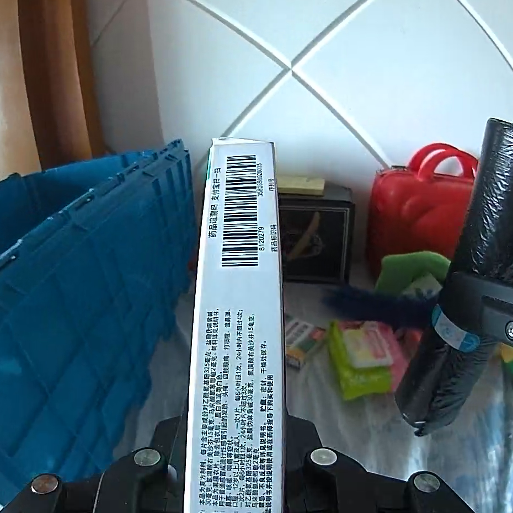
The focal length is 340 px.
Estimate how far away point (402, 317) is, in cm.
49.2
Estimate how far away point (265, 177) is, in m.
0.097
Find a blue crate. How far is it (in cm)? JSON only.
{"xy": [49, 346], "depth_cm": 21.5}
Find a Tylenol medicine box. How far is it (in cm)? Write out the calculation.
Pixel: (237, 346)
Edge pixels: (193, 345), (283, 348)
Size in the image = sqrt((283 - 193)^2 + (348 - 345)^2) = 90 px
True size: about 2.1 cm
Distance from the camera = focal length * true size / size in the image = 340 * 2.1 / 90 = 7.9 cm
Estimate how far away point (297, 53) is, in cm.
54.7
